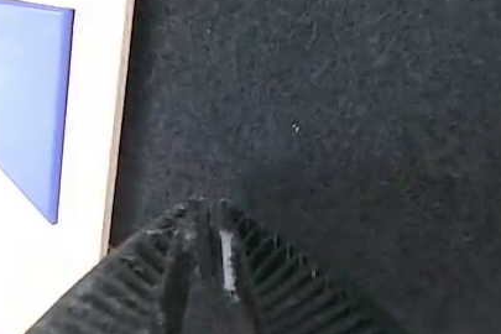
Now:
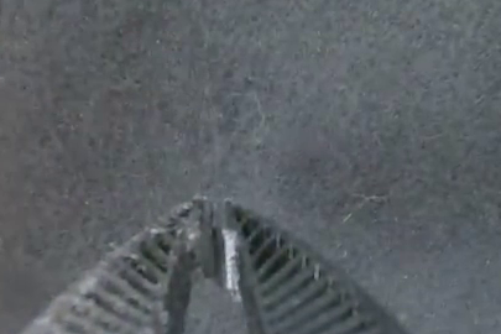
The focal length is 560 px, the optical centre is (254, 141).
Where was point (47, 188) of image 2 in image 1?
hidden
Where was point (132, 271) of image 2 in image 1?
on the gripper
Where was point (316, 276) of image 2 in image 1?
on the gripper
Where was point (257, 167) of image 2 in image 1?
out of view
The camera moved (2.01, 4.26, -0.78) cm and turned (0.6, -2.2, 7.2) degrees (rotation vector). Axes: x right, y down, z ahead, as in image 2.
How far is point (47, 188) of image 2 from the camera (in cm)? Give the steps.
In image 1: hidden, so can't triangulate
Depth ≈ 15.1 cm
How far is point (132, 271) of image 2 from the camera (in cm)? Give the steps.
In image 1: it moves with the camera, so can't triangulate
Depth ≈ 10.2 cm
